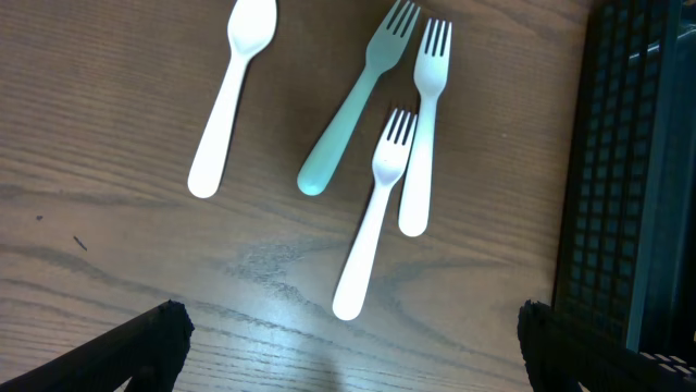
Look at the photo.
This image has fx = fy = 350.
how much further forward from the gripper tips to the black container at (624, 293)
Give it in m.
About 0.090 metres.
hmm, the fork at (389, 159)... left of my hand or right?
The fork at (389, 159)? right.
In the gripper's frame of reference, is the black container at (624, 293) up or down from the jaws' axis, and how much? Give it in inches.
It's 2.8 inches down in the gripper's frame.
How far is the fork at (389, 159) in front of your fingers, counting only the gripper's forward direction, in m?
0.181 metres.
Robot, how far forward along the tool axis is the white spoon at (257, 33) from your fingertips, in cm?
The white spoon at (257, 33): 21.3 centimetres.
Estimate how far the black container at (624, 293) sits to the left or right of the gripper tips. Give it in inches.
6.4 inches right.
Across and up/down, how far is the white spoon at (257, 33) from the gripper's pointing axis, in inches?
You'd move 2.7 inches left and 2.6 inches up.
